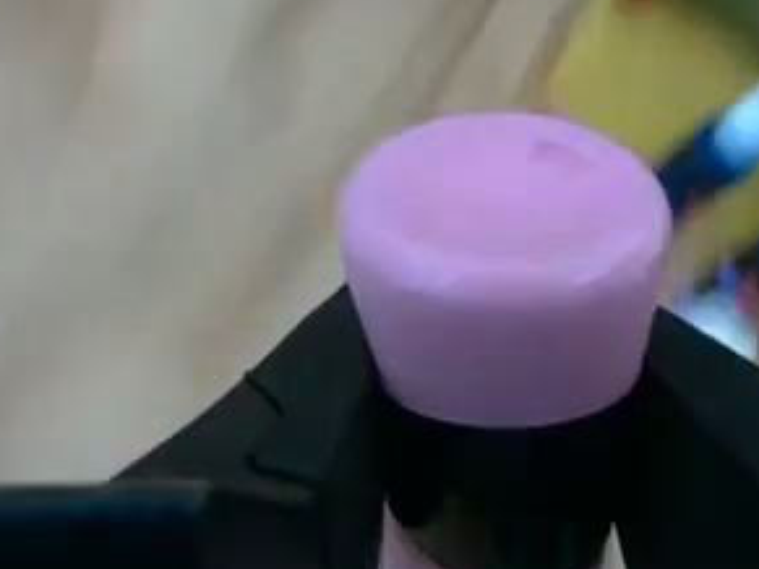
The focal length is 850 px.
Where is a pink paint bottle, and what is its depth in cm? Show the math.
Location: (502, 212)
Edges: (379, 369), (640, 369)
Size in the image = 640 - 379 = 261 px
True size ≈ 2.4 cm
Depth = focal length × true size / size in the image = 850 × 2.4 / 261 = 7.8 cm
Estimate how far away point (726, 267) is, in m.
0.41
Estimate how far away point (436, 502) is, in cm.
8.1
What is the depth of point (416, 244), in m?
0.07
